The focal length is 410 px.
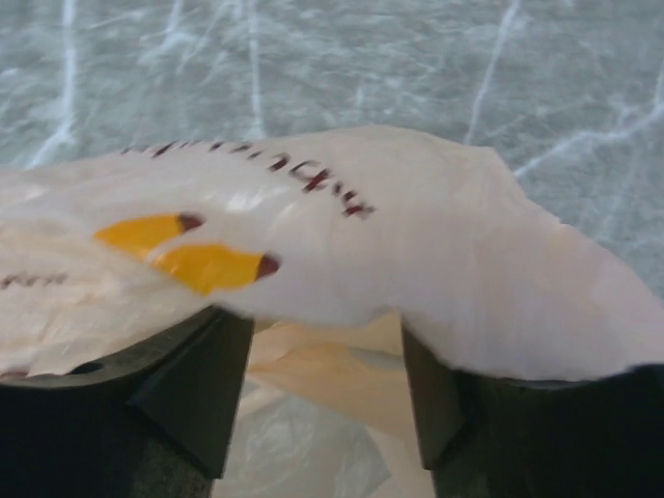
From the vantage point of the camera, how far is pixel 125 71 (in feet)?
0.789

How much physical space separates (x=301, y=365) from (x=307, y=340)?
17 millimetres

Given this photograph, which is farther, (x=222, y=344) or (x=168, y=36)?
(x=168, y=36)

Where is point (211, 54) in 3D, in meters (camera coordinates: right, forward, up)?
(-0.078, 0.246, 0.117)

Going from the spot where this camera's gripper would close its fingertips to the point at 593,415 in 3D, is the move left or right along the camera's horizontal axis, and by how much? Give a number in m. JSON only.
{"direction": "right", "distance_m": 0.031}

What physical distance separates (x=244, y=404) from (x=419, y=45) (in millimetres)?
247

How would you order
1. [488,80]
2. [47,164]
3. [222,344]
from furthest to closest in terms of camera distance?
[488,80], [47,164], [222,344]

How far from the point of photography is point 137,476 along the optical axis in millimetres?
71

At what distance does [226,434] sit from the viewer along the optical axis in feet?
0.375

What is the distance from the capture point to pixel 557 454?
47mm

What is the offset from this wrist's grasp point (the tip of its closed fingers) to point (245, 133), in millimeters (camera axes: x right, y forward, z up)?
(-52, 97, 87)

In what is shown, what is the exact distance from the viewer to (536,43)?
26.8cm

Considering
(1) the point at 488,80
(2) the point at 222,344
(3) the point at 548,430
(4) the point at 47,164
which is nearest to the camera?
(3) the point at 548,430

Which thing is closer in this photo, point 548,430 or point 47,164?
point 548,430

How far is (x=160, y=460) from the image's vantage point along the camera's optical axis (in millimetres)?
75

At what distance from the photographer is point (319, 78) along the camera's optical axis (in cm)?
25.2

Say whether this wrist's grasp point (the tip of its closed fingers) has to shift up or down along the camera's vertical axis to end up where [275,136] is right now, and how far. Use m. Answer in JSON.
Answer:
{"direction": "up", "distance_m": 0.086}

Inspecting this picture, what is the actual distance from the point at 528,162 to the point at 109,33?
10.67 inches

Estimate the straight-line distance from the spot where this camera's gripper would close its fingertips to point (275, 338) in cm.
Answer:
9.8

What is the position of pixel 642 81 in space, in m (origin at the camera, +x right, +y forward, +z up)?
(0.206, 0.275, 0.113)

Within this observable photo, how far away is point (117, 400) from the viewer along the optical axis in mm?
61

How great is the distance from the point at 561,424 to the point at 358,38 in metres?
0.259

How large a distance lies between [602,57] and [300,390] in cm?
29.5

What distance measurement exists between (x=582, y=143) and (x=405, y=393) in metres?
0.200

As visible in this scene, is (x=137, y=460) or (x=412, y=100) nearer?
(x=137, y=460)

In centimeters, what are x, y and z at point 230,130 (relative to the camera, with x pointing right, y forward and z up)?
(-6.6, 24.5, 7.0)

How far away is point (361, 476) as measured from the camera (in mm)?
244
